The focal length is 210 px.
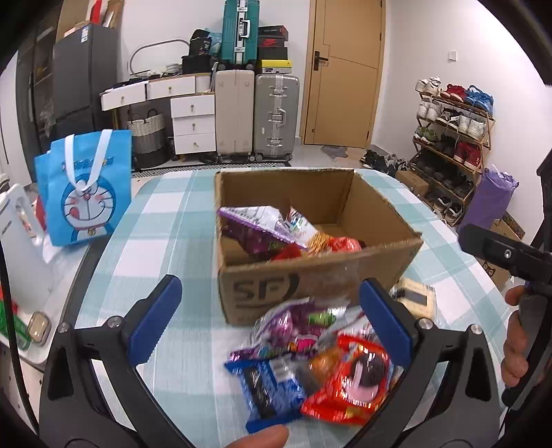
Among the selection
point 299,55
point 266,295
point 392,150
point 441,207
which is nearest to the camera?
point 266,295

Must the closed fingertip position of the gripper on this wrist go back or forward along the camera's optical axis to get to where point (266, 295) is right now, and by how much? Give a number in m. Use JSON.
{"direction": "forward", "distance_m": 0.061}

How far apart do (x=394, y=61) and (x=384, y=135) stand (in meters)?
1.189

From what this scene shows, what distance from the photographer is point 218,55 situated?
146.1 centimetres

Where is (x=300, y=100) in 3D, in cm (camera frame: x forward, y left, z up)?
(240.3, -39.4, 147.6)

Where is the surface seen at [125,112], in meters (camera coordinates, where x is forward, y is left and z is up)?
(1.627, 1.488, 1.065)

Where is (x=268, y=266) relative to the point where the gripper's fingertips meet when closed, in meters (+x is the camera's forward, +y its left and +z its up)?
(0.036, 0.000, -0.005)

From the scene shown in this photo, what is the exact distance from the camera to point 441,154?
1.399 metres

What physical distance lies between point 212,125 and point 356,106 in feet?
6.879

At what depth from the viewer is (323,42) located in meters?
1.970

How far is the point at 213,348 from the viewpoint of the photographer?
21.2 centimetres

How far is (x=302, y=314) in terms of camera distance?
0.178m

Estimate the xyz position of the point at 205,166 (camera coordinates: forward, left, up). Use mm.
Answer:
(1800, 568, 436)

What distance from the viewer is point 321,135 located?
2736 millimetres

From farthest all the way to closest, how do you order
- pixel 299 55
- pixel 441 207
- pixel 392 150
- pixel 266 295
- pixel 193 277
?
1. pixel 392 150
2. pixel 299 55
3. pixel 441 207
4. pixel 193 277
5. pixel 266 295

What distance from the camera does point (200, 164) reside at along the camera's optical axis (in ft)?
6.085

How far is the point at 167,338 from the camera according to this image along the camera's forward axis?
21.3cm

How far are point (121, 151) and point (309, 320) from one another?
586 millimetres

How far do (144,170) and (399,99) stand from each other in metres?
3.211

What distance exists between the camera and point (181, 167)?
177.6 centimetres

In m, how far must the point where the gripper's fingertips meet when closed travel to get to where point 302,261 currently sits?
0.050

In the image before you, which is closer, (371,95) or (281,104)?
(281,104)

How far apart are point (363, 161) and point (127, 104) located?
2.607 meters

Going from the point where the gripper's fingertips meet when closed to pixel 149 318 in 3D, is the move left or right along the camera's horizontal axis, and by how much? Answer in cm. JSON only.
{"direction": "left", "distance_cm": 4.9}

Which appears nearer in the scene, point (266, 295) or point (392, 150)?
point (266, 295)

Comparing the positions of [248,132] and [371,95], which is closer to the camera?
[248,132]

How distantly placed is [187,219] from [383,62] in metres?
3.413
